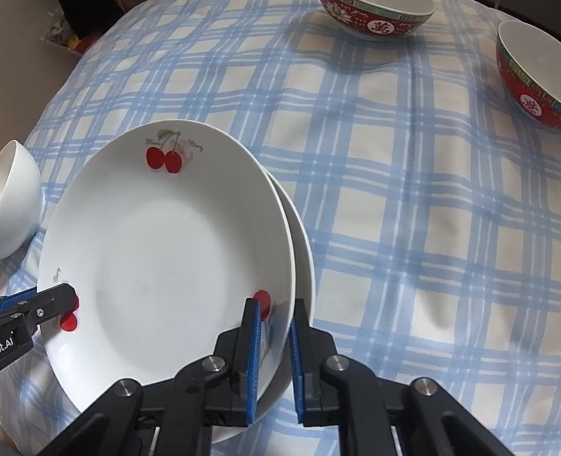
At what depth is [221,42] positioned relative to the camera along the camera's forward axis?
240 millimetres

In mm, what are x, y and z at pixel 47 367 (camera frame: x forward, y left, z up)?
(171, 206, -123)

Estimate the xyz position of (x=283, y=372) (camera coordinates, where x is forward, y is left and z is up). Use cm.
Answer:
(11.7, -0.1, -6.4)

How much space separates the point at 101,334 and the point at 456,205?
0.245 m

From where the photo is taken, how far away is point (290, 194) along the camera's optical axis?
178 mm

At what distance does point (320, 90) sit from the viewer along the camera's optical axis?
7.58 inches

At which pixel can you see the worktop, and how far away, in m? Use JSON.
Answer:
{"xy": [438, 213], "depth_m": 0.155}

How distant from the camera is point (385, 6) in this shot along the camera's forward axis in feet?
0.707

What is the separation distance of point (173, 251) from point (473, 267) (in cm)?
18.1

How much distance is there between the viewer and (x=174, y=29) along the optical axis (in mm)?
283

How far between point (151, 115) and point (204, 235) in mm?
142

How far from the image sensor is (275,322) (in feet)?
0.377

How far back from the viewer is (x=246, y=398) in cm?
6.8

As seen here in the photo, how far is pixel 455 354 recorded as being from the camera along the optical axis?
13.0 cm

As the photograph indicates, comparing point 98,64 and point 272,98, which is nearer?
point 272,98

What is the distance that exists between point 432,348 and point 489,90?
20.5 centimetres

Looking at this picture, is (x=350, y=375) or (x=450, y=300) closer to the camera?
(x=350, y=375)

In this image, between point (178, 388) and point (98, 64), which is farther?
point (98, 64)
